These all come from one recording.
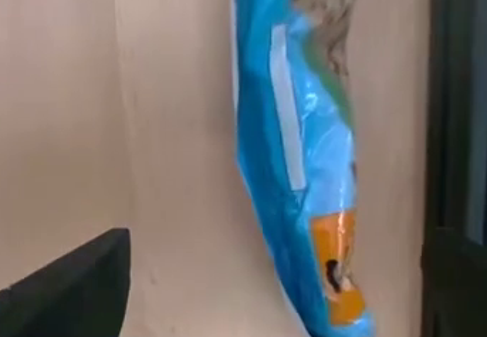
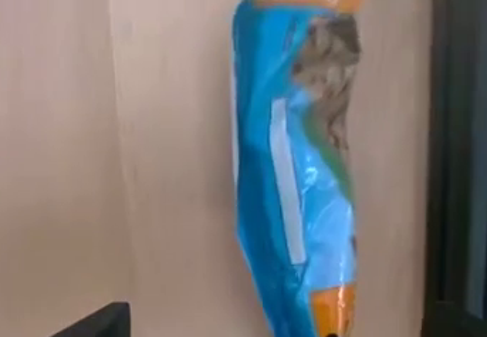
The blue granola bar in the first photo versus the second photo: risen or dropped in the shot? risen
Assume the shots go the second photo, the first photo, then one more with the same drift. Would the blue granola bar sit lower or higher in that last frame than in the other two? higher
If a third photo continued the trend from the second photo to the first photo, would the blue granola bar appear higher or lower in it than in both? higher
